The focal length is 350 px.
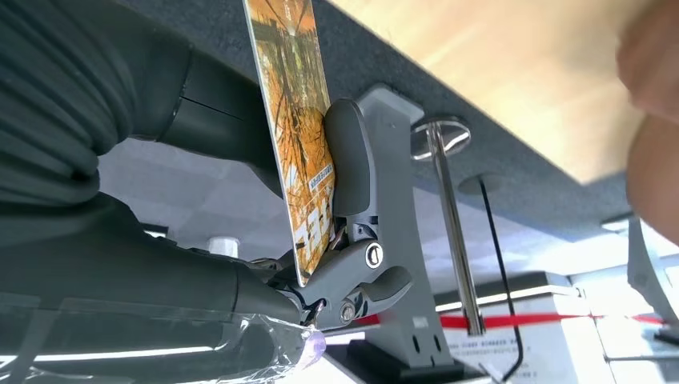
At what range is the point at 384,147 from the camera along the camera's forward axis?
1.31 metres

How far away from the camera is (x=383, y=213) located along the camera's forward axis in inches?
46.41
